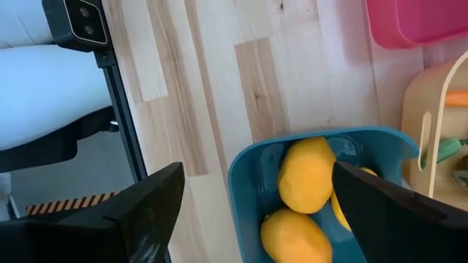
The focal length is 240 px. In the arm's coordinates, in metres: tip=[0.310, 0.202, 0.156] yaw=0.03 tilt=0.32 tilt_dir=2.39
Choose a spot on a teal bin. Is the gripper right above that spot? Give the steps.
Teal bin: pixel (373, 147)
Spot straight below the gripper: (275, 142)
Offset right in the picture ≈ 0.088 m
Offset up in the picture ≈ -0.010 m
Picture right, in the arm's axes = (cos(yaw), sin(yaw)) = (cos(0.03), sin(0.03)) = (1.000, 0.030)
Picture up, in the arm's axes = (-sin(yaw), cos(yaw)) = (-0.030, 1.000)
Move = offset right × picture right + offset up × picture up = 0.088 × (1.000, 0.030) + (-0.010) × (-0.030, 1.000) = (0.088, -0.007) m
Target = tip + move = (0.310, 0.202) + (0.088, -0.007) = (0.398, 0.195) m
Distance to move = √(0.088² + (-0.007)²) = 0.088 m
Lined up (within 0.02 m)? 0.088 ≥ 0.02, so no
